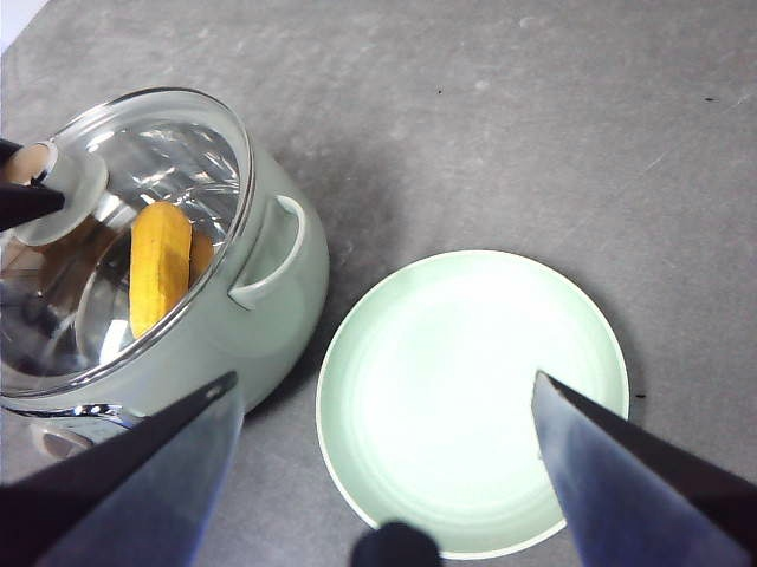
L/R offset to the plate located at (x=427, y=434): right by 27 millimeters
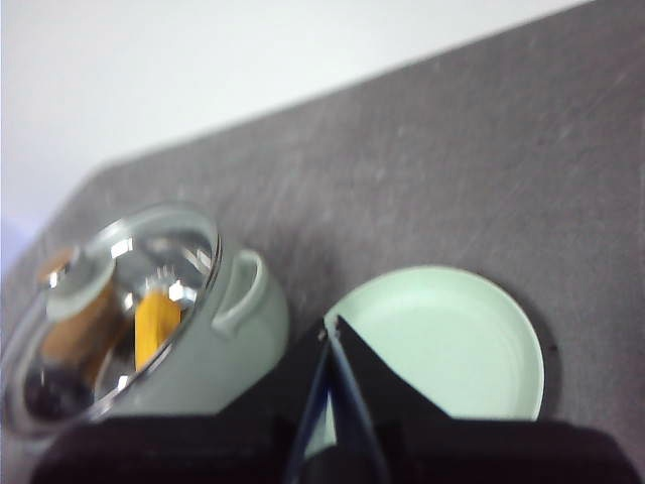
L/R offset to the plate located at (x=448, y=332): right by 101 millimeters
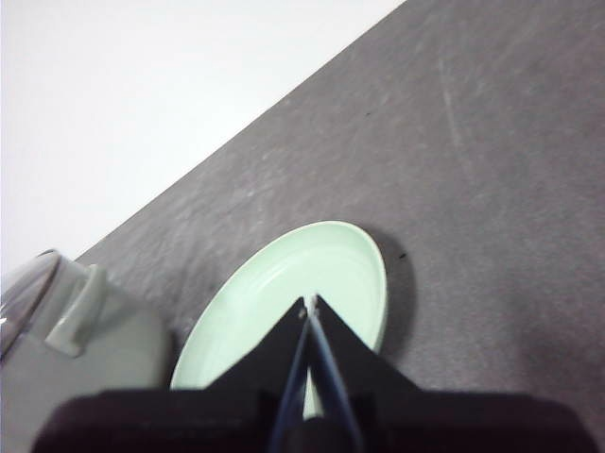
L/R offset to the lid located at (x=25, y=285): left by 295 millimeters
